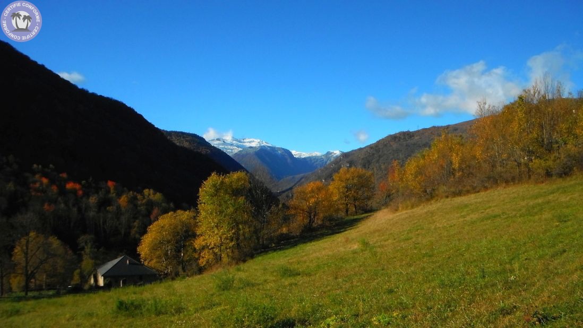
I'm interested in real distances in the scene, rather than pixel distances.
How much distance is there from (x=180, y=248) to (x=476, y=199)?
48914 mm

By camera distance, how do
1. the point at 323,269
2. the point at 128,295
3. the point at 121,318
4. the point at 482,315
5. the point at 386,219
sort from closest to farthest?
the point at 482,315 → the point at 121,318 → the point at 323,269 → the point at 128,295 → the point at 386,219

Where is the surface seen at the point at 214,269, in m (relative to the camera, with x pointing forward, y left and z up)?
(40.78, 8.98, -12.33)

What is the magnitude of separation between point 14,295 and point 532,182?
58584 millimetres

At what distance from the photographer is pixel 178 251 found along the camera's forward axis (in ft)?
207

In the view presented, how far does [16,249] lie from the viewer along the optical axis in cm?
5191

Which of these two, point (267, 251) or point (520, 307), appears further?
point (267, 251)

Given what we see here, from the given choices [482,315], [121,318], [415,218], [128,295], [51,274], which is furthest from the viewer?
[51,274]

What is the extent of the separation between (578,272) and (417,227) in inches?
704

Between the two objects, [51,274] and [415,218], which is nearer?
[415,218]

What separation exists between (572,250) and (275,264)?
21339 mm

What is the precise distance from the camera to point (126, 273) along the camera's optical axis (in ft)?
212

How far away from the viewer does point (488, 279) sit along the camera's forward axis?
10836mm

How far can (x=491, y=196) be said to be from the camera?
3206 cm

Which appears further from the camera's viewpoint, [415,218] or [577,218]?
[415,218]

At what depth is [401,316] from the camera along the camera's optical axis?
8625 mm

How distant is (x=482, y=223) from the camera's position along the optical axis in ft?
72.9

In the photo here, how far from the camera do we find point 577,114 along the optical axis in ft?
119

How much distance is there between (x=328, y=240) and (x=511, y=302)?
3329 centimetres

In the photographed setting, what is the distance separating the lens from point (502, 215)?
23.0 m

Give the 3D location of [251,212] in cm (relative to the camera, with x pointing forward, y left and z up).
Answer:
(5200, 598, -725)

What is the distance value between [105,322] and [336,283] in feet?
31.8

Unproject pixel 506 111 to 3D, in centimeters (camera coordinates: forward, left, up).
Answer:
(4172, -2577, 632)
